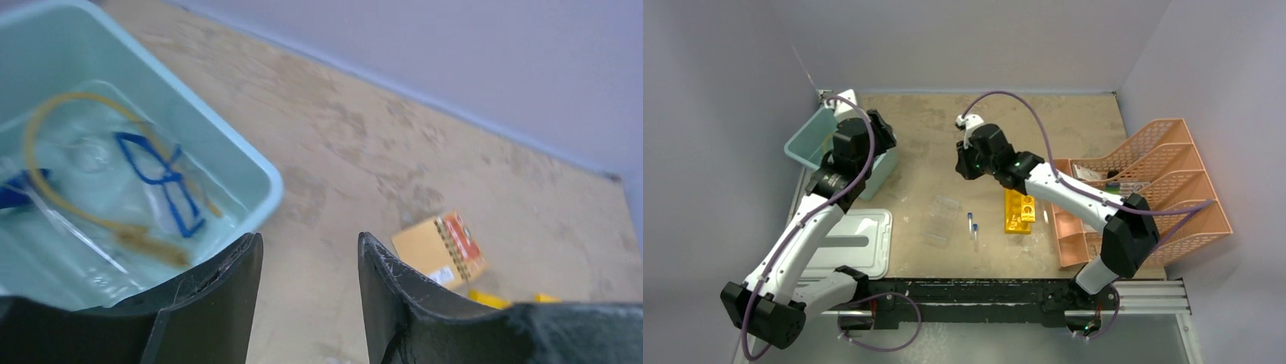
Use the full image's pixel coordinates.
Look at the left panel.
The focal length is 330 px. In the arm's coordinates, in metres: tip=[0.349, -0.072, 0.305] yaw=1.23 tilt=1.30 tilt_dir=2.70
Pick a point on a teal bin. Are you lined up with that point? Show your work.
Teal bin: at (227, 129)
Spot straight below the gripper: (239, 304)
Error right in the picture ≈ -0.044 m
Error up in the picture ≈ 0.141 m
Picture right, in the arm's axes = (cos(yaw), sin(yaw)) = (cos(1.23), sin(1.23)) = (0.334, 0.942)
Picture up, in the arm's axes = (-sin(yaw), cos(yaw)) = (-0.942, 0.334)
Move = error right * picture right + error up * picture up = -0.044 * (0.334, 0.942) + 0.141 * (-0.942, 0.334) = (-0.148, 0.006) m
Goal = tip + move = (0.349, -0.072) + (-0.148, 0.006) = (0.201, -0.066) m
Length of the move = sqrt((-0.148)^2 + 0.006^2) = 0.148 m
Lined up (within 0.02 m)? 0.148 >= 0.02, so no
